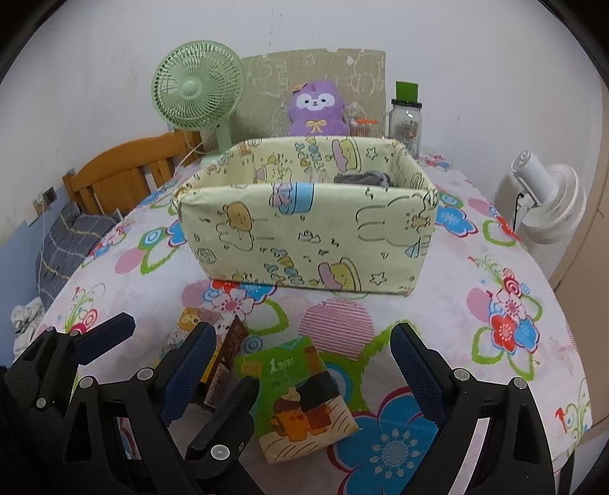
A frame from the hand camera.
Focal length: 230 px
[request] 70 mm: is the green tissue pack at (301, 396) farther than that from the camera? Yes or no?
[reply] yes
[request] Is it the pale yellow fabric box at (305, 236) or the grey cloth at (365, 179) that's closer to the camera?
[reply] Closer: the pale yellow fabric box
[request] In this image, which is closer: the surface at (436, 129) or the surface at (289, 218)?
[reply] The surface at (289, 218) is nearer the lens.
